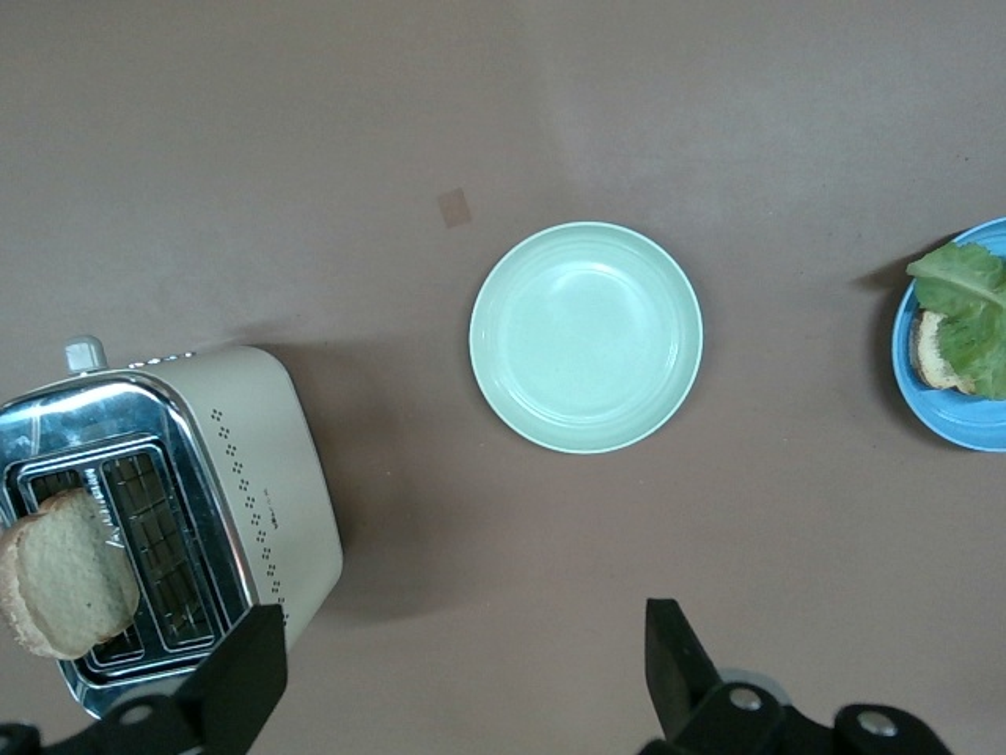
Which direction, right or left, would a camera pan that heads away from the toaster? right
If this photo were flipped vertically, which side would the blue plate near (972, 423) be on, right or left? right
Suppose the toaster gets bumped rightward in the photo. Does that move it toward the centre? yes
